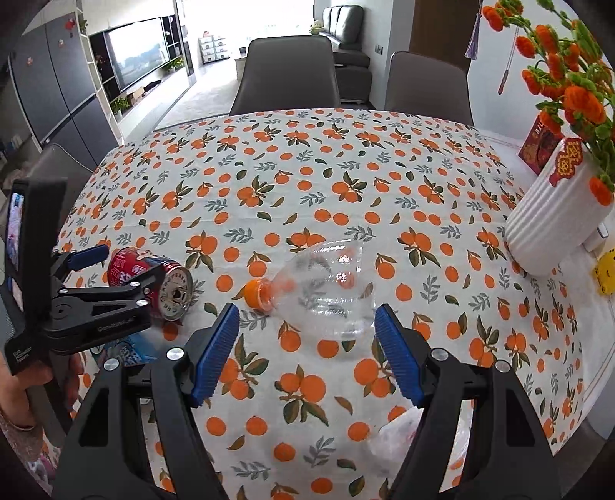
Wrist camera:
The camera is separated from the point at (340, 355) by 21.1 centimetres.
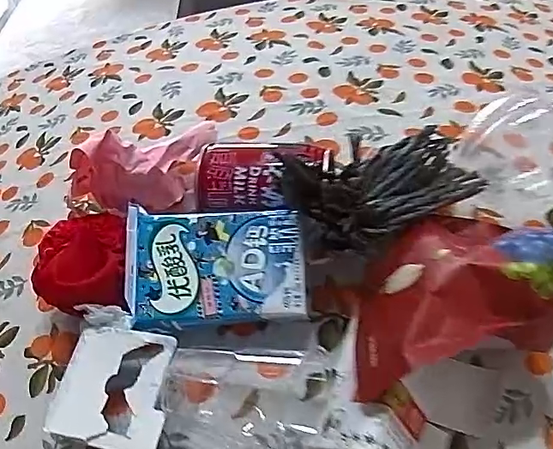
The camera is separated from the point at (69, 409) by 28.0 centimetres.
